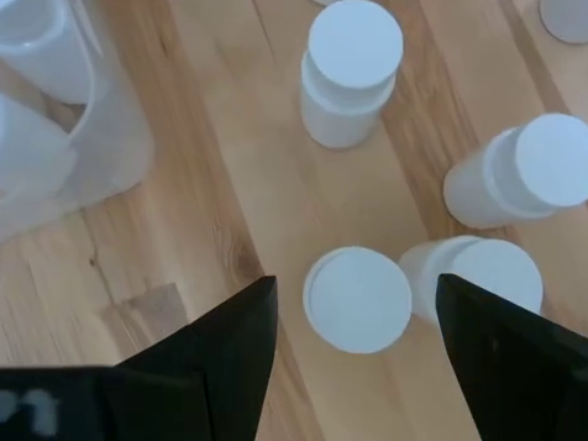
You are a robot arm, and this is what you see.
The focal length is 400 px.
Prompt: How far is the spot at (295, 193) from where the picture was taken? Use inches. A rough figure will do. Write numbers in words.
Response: eight inches

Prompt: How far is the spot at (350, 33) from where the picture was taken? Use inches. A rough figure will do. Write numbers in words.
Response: six inches

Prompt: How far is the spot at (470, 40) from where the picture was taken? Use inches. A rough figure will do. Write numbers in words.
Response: nine inches

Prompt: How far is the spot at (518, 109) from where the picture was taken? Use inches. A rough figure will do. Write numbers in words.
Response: eight inches

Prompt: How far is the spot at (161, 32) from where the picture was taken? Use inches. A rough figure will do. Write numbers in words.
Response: nine inches

